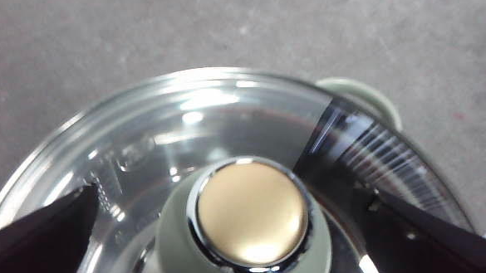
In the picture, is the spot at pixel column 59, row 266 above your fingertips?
No.
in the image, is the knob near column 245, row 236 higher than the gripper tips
No.
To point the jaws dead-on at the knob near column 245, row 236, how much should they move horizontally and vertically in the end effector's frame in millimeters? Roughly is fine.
You'd go 7 millimeters right and 13 millimeters down.
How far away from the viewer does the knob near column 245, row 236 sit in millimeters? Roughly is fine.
Estimated at 131 millimeters.
